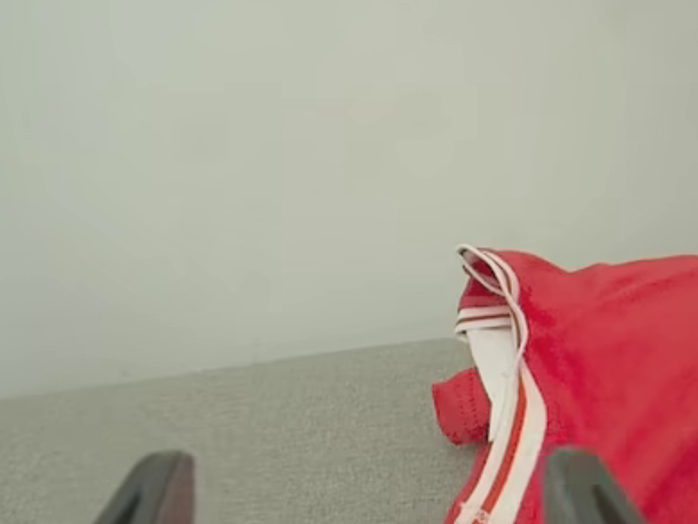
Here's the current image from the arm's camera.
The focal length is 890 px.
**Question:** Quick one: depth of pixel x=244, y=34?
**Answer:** ~0.568 metres.

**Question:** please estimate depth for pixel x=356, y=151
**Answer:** ~0.591 metres.

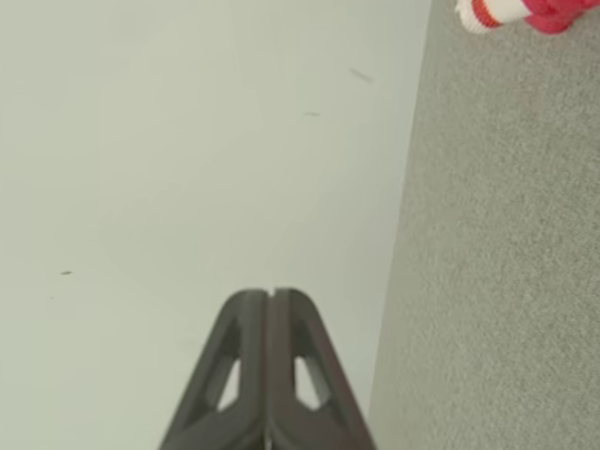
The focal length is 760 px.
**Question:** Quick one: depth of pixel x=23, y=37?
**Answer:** ~0.545 metres.

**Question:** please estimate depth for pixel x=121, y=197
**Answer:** ~0.608 metres.

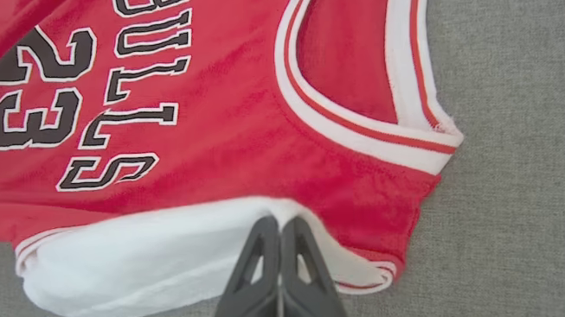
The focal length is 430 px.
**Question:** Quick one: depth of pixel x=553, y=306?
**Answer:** ~0.157 metres.

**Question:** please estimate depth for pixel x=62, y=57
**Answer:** ~0.294 metres.

